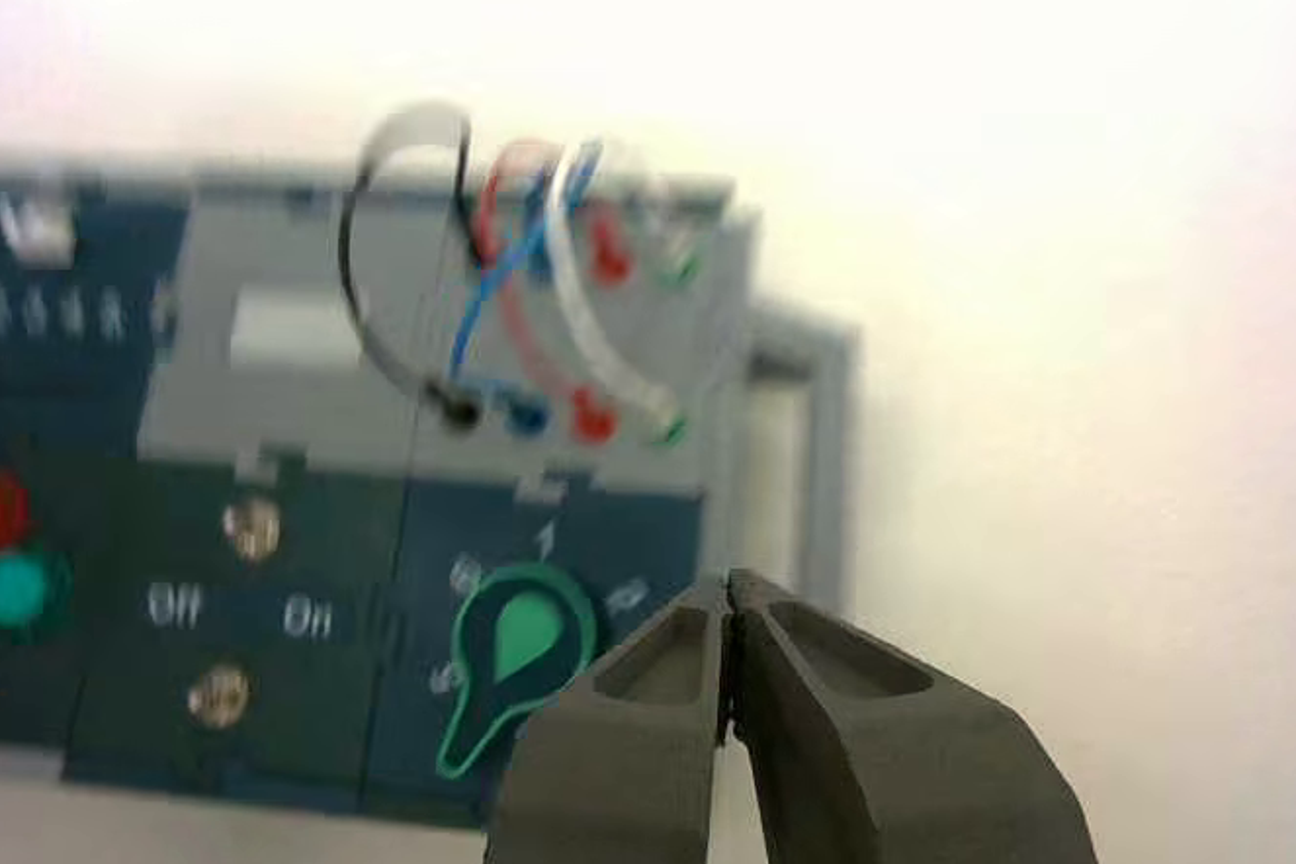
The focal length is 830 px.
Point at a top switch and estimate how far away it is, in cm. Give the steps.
Pixel: (253, 526)
Edges: (251, 495), (251, 561)
Size in pixels = 561 - 495 = 66 px
Physical size ≈ 2.2 cm
Depth = focal length * physical size / size in pixels = 830 * 2.2 / 66 = 27.7 cm
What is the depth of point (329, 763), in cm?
26.0
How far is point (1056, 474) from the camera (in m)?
0.30
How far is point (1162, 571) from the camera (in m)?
0.30
